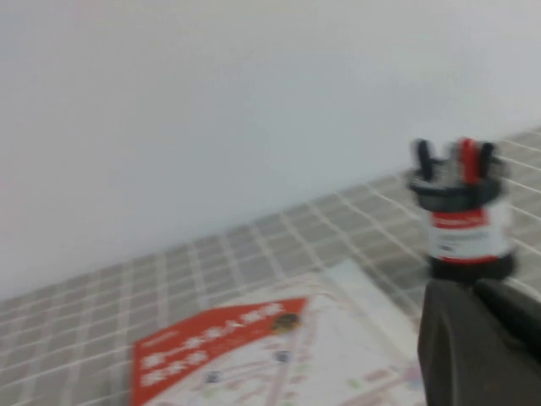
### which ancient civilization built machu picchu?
the inca

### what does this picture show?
a blurry view of a tiled surface with a red and white sheet lying on it, a black, white and red cup-like container holding some black and red items, and a dark gripper part at the lower right.

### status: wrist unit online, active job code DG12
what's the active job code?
DG12

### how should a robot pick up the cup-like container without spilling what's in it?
grip it gently around its sides and keep it upright as you lift.

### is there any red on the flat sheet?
yes, part of the sheet is red.

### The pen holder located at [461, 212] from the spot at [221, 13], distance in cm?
42.0cm

